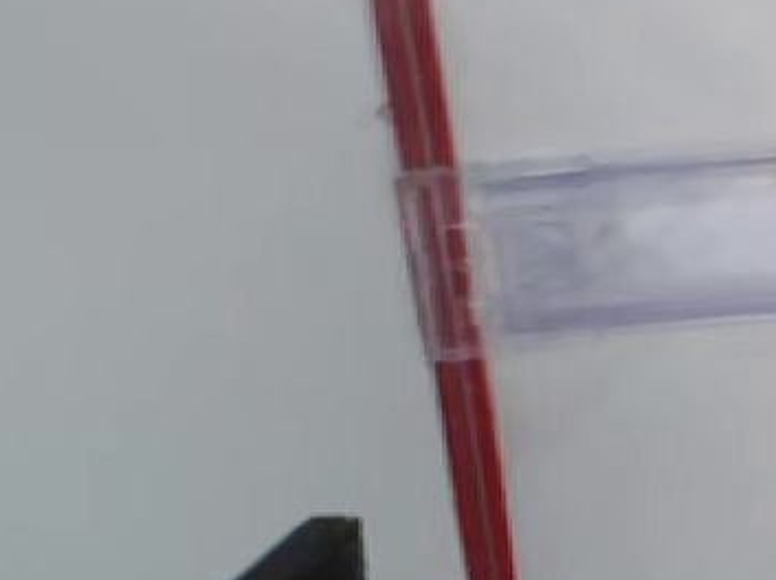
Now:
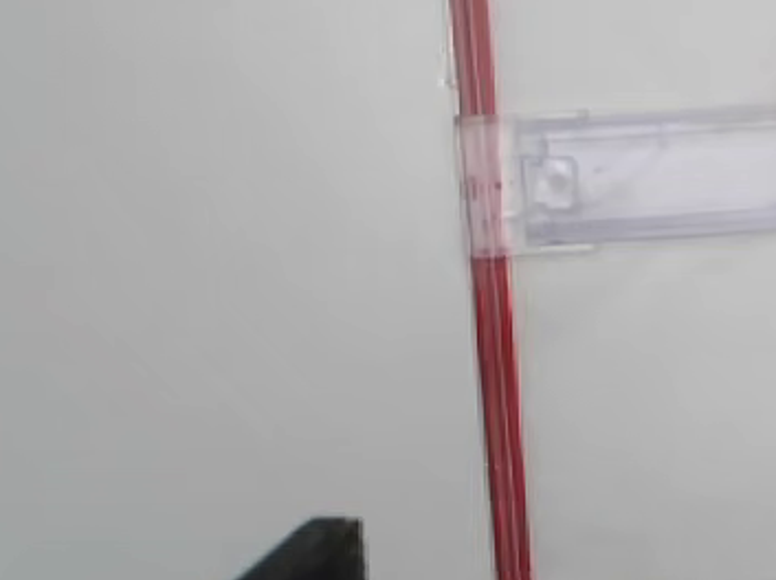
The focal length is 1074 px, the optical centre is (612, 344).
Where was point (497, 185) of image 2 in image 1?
[462, 265]
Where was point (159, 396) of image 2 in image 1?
[38, 525]
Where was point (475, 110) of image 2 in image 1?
[423, 162]
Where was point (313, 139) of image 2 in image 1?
[190, 205]
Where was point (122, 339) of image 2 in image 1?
out of view
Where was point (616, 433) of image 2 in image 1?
[631, 549]
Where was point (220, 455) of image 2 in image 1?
out of view
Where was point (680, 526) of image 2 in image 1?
out of view
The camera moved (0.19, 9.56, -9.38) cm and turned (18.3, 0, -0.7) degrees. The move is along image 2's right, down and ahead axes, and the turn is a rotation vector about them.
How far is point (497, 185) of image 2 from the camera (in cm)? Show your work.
Same point in image 1: (462, 265)
Lens distortion: small
Without the rotation = (462, 265) rotated by (-18.3, 0, 0.7) degrees = (457, 612)
Parallax in y = 612 - 185 = 427 px
Pixels from centre = 612 - 344 = 268 px
Depth = (focal length * move down - pixels from centre * move ahead) / parallax = (1074 * 9.56 - 268 * (-9.38)) / 427 = (10267.44 - (-2513.84)) / 427 = 12781.28 / 427 = 29.9 cm
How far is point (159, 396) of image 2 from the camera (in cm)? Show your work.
Same point in image 1: (38, 525)
Lens distortion: small
Without the rotation = (38, 525) rotated by (-18.3, 0, 0.7) degrees = (-32, 903)
Parallax in y = 903 - 396 = 507 px
Pixels from centre = 903 - 344 = 559 px
Depth = (focal length * move down - pixels from centre * move ahead) / parallax = (1074 * 9.56 - 559 * (-9.38)) / 507 = (10267.44 - (-5243.42)) / 507 = 15510.86 / 507 = 30.6 cm
